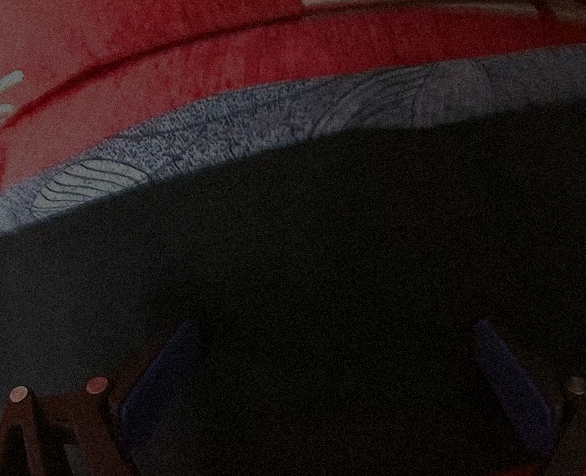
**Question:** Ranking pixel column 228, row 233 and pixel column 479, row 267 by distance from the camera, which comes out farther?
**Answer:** Pixel column 228, row 233.

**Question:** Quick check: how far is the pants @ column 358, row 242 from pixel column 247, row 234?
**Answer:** 4.3 cm

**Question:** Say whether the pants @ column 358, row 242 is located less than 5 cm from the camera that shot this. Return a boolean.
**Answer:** false

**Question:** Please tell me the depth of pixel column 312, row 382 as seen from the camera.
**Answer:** Somewhere near 11.3 cm.

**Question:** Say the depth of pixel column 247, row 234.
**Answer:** 12.9 cm, roughly.

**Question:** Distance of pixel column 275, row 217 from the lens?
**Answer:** Approximately 12.7 cm.

